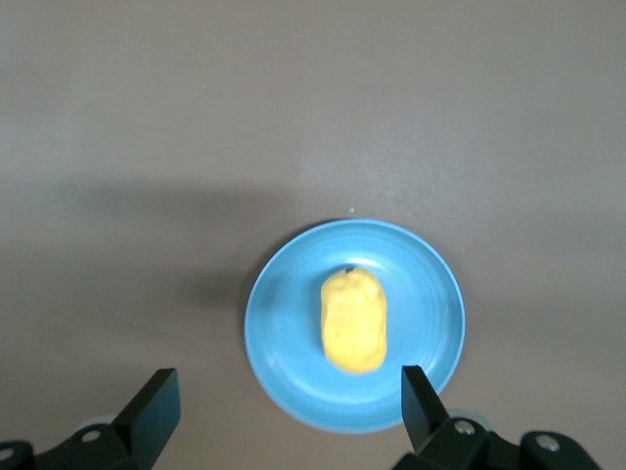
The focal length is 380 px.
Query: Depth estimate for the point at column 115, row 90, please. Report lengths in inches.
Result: I'd estimate 13.1 in.
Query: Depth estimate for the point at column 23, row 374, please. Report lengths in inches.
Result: I'd estimate 14.1 in.
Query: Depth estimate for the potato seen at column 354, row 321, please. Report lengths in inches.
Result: I'd estimate 12.0 in.
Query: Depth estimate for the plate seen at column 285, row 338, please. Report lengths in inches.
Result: I'd estimate 13.6 in.
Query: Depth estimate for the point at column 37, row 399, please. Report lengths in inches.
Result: I'd estimate 14.2 in.
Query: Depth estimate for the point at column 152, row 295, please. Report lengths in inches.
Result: I'd estimate 13.9 in.
